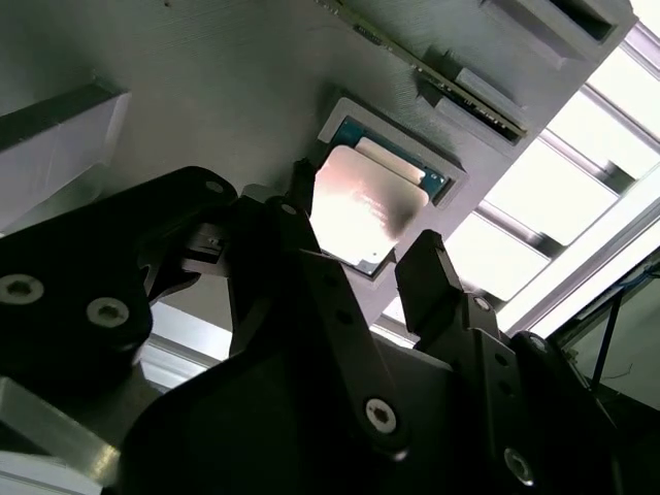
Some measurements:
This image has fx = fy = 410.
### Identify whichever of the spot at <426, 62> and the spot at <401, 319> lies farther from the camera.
The spot at <401, 319>

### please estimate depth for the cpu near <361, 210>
About 15.9 cm

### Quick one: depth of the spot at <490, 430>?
About 7.1 cm

